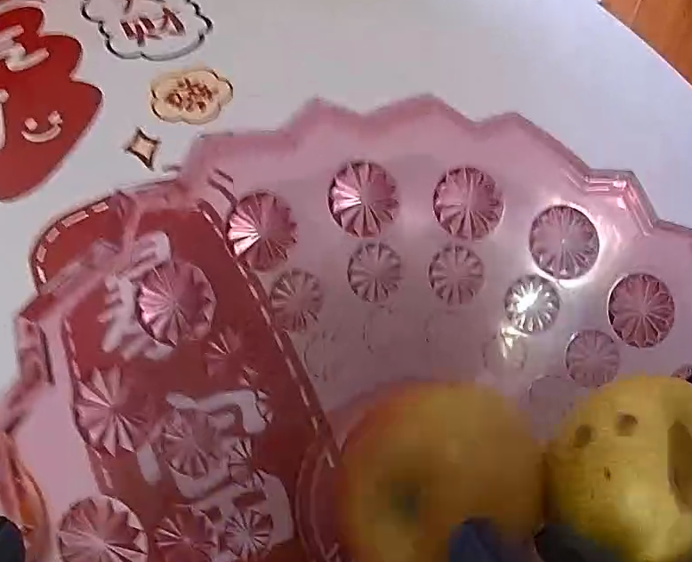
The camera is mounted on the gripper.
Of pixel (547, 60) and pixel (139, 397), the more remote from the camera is pixel (547, 60).
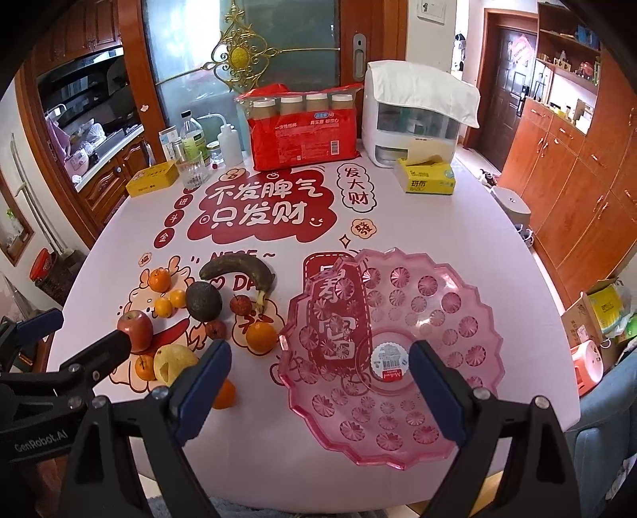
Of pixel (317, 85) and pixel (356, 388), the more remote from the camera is pixel (317, 85).
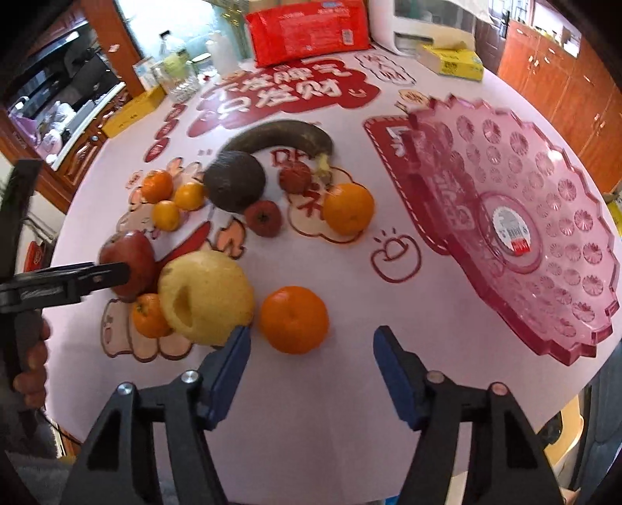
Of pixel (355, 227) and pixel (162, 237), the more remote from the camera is pixel (162, 237).
